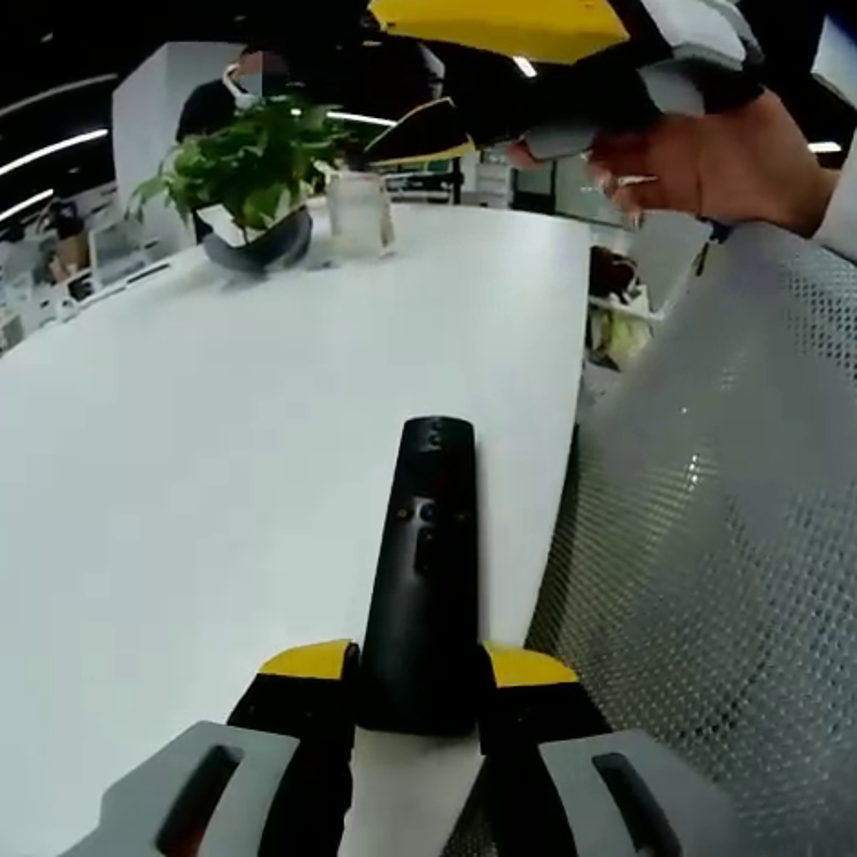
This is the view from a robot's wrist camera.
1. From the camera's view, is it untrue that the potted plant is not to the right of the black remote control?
no
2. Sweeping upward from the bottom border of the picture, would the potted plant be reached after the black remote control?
yes
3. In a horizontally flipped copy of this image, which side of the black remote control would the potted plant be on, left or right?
right
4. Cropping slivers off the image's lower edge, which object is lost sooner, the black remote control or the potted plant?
the black remote control
